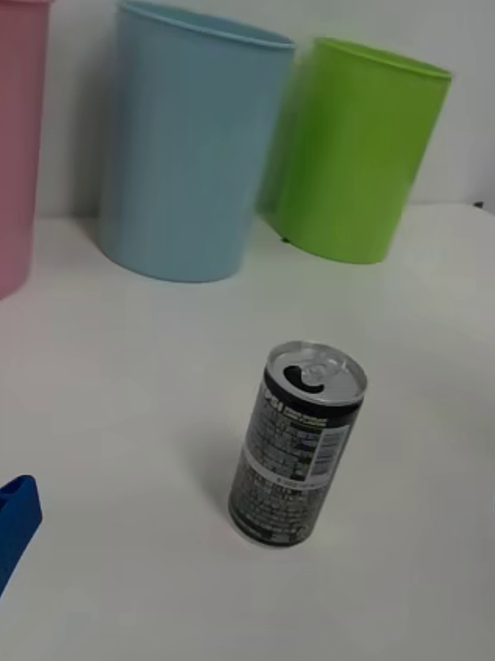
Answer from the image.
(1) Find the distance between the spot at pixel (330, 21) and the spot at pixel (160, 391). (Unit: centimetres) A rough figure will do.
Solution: My estimate is 50cm.
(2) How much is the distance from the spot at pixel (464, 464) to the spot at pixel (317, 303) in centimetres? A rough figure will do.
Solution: roughly 23cm
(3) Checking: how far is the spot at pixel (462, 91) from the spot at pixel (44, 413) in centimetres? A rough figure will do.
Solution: Approximately 77cm.
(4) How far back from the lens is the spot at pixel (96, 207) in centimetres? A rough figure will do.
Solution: I'd say 67cm.
